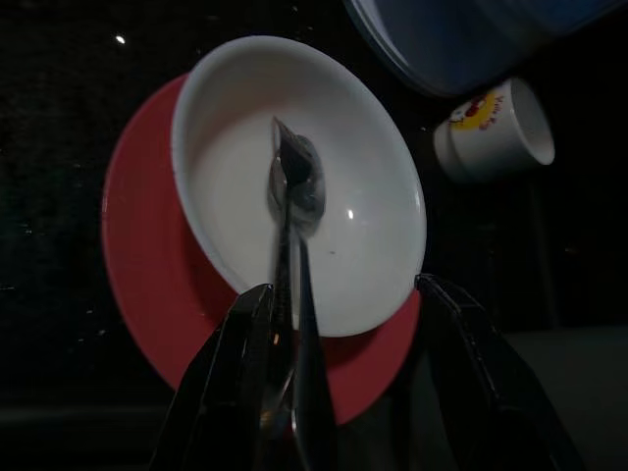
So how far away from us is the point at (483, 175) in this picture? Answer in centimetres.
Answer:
34.6
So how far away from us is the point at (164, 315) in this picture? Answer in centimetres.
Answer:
16.9
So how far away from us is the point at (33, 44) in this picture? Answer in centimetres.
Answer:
17.7
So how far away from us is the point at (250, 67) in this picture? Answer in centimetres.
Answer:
19.0
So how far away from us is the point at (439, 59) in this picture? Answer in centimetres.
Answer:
33.9
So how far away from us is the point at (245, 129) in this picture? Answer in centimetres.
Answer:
21.0
